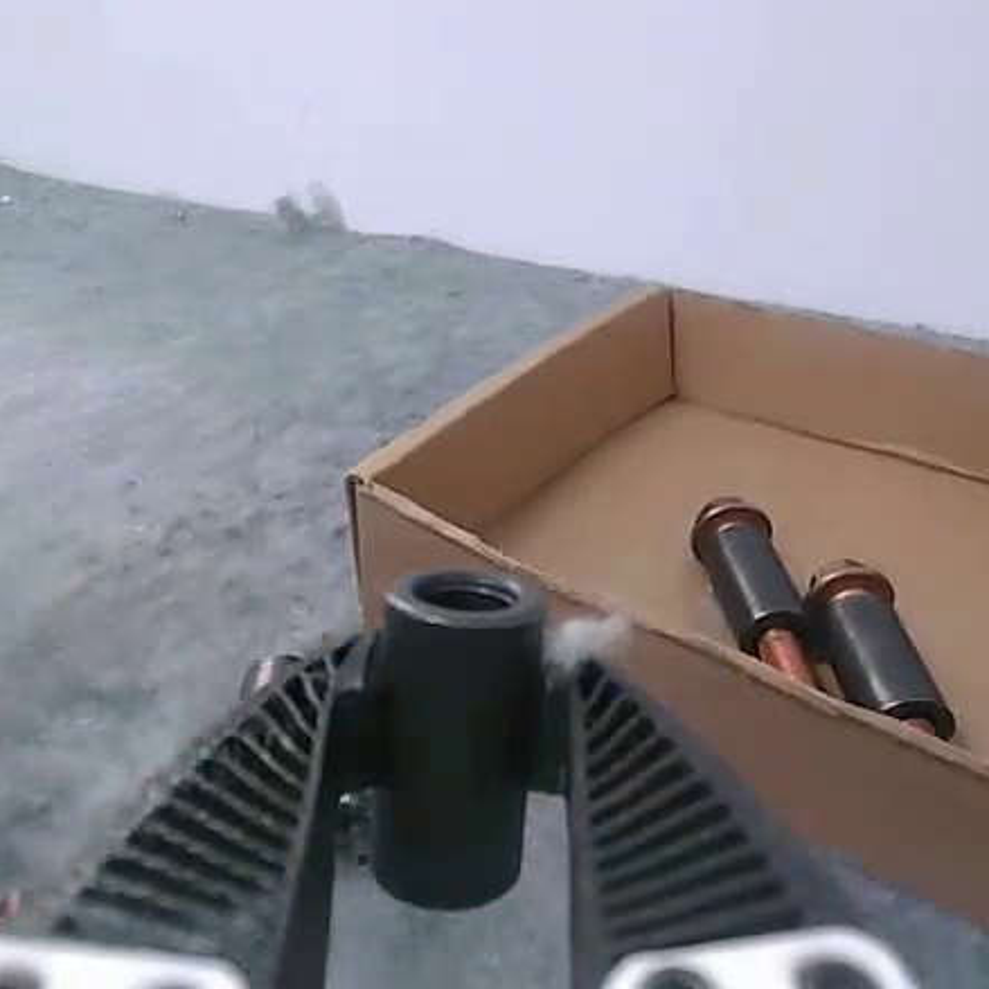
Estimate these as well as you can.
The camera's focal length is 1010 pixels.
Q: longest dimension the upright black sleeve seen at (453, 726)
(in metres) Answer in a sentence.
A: In the real world, the longest dimension of the upright black sleeve seen at (453, 726) is about 0.037m.
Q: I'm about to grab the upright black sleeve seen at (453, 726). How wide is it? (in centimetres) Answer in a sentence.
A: The estimated width of the upright black sleeve seen at (453, 726) is 1.8cm.
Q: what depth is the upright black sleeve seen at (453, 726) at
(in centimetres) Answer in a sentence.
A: In this image, the depth of the upright black sleeve seen at (453, 726) is roughly 10.7cm.
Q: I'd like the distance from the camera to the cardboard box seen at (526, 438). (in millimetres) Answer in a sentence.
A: From the lens, the cardboard box seen at (526, 438) is about 275mm away.
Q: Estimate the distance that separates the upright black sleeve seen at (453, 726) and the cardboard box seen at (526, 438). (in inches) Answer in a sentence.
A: Measured in 3D, the distance from the upright black sleeve seen at (453, 726) to the cardboard box seen at (526, 438) is 6.7in.
